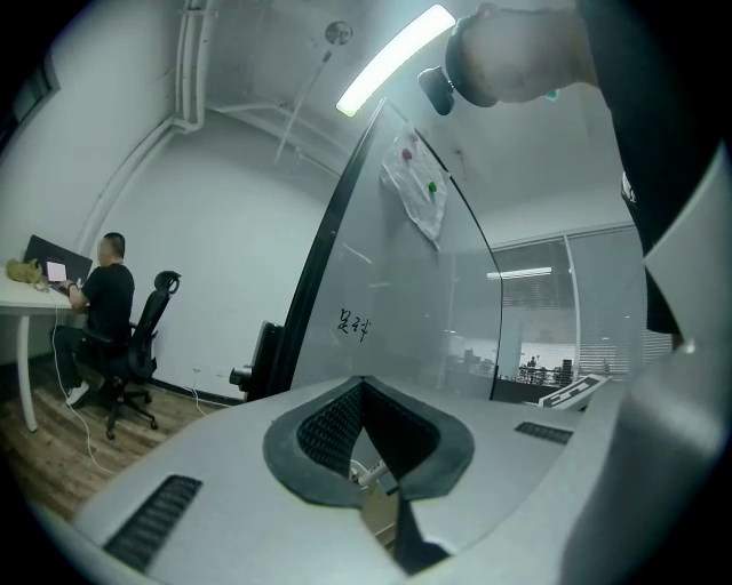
### Of the two, the spot at pixel (225, 179) and the spot at pixel (331, 173), which is closest to the camera?
(A) the spot at pixel (225, 179) (B) the spot at pixel (331, 173)
A

### How far away from the viewer does the spot at pixel (326, 305) sit?
(A) 0.2m (B) 0.3m
A

### Camera-wise, the spot at pixel (487, 186) or the spot at pixel (305, 305), which is closer?
(A) the spot at pixel (487, 186) (B) the spot at pixel (305, 305)
B

